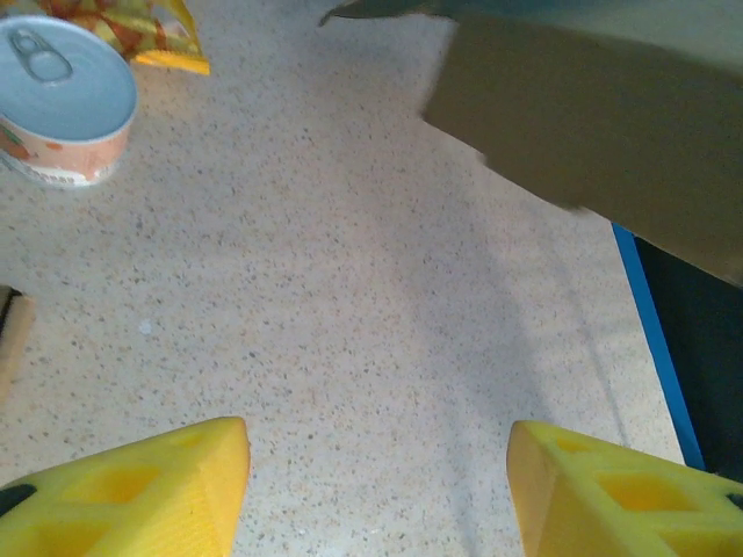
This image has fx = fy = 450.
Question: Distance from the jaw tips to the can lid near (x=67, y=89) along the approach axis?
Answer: 19.5 cm forward.

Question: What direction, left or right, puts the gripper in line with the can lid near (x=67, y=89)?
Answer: Hmm, left.

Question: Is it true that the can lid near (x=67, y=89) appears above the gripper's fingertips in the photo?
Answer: Yes.

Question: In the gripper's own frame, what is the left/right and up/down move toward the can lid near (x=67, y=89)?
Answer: Go 17.2 cm left and 5.3 cm up.

